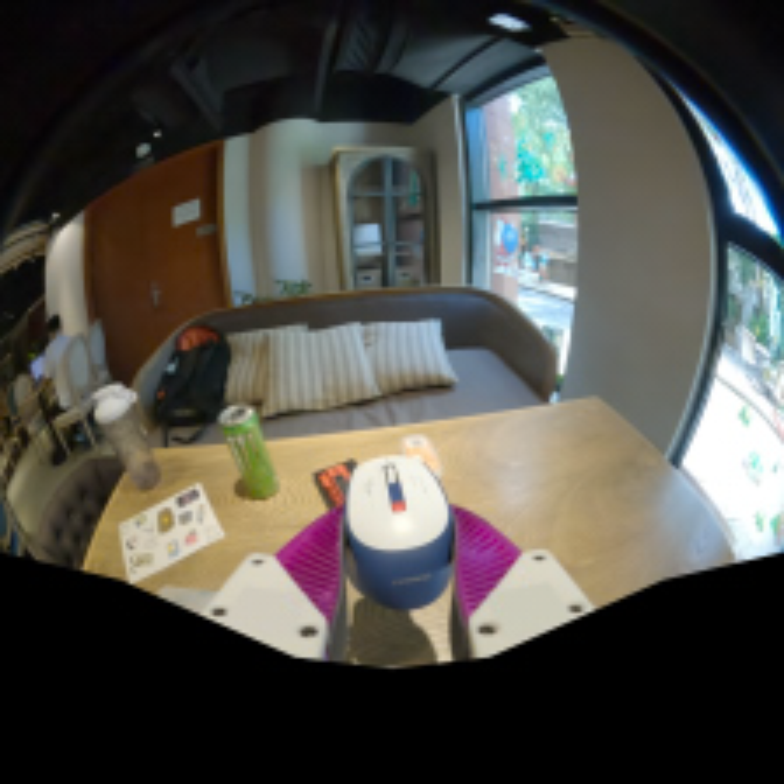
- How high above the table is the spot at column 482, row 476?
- about 0.0 in
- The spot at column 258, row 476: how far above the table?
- about 2.0 in
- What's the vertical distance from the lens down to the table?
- about 14.4 in
